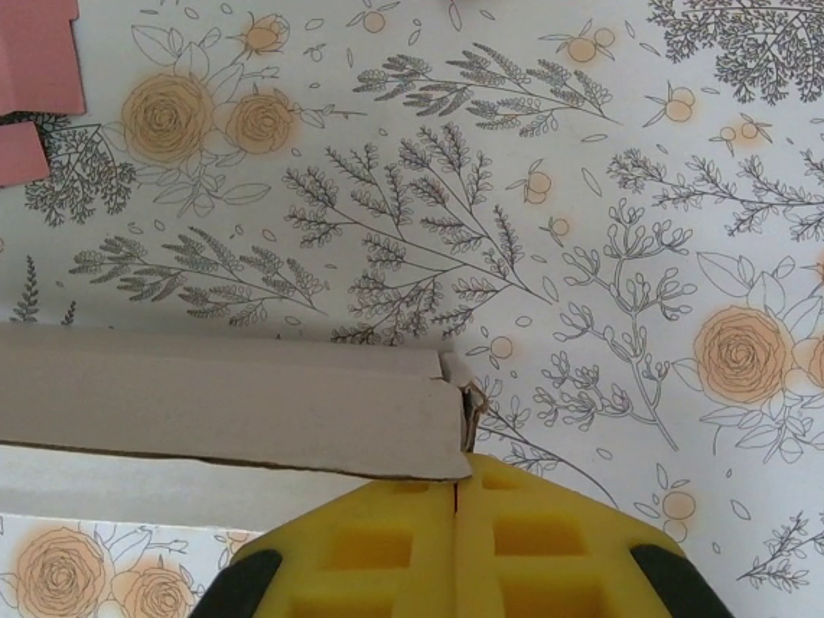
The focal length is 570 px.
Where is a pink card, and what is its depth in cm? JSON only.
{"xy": [12, 148], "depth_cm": 23.5}
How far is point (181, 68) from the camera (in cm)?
24.3
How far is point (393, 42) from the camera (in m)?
0.241
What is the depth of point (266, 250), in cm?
23.6
